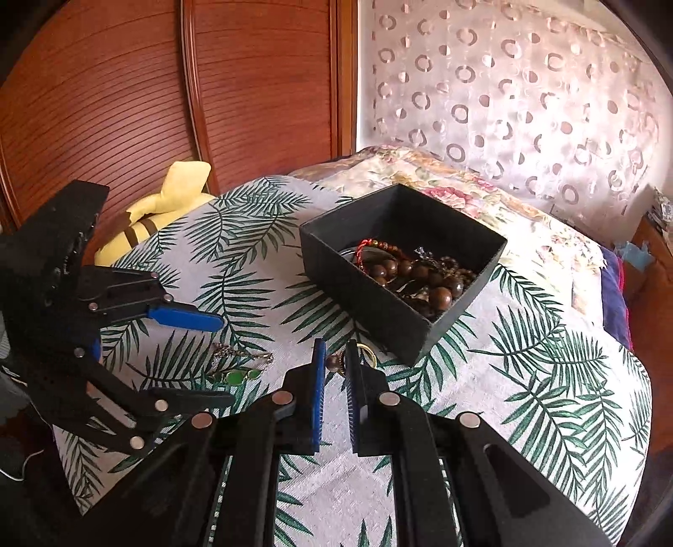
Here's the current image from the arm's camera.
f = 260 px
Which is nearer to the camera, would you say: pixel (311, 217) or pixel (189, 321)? It looks like pixel (189, 321) is nearer.
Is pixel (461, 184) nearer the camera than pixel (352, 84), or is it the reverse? Pretty sure it's pixel (461, 184).
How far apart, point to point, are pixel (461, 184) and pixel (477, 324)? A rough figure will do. I get 109 centimeters.
